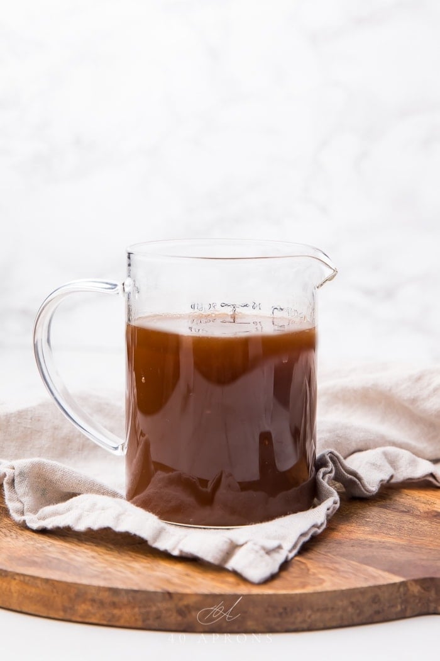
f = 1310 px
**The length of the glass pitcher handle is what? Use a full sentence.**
The longest visible dimension of the glass pitcher handle is 8.1 cm.

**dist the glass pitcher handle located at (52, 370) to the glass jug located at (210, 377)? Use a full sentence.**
From the glass pitcher handle located at (52, 370) to the glass jug located at (210, 377) it is 9.4 cm.

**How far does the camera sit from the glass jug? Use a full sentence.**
The z-distance from the camera to the glass jug is 58.8 cm.

